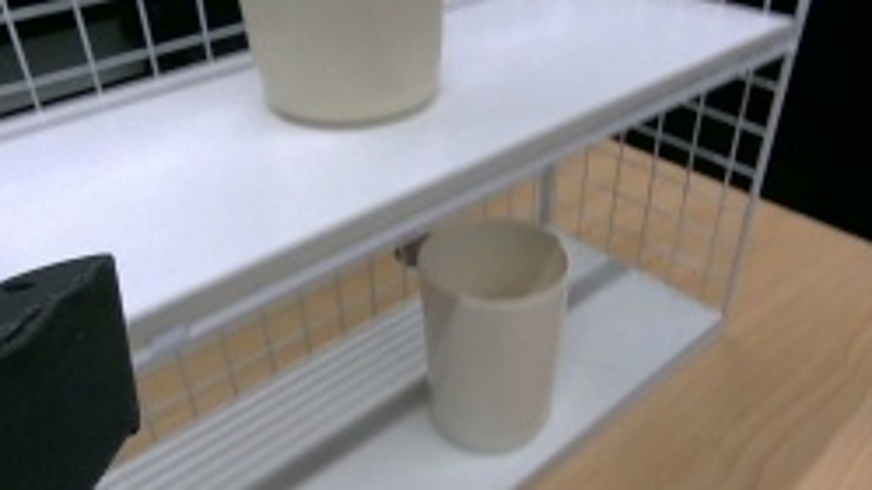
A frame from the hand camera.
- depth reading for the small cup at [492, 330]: 33.5 centimeters
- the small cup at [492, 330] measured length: 11.6 centimeters
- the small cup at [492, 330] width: 6.4 centimeters
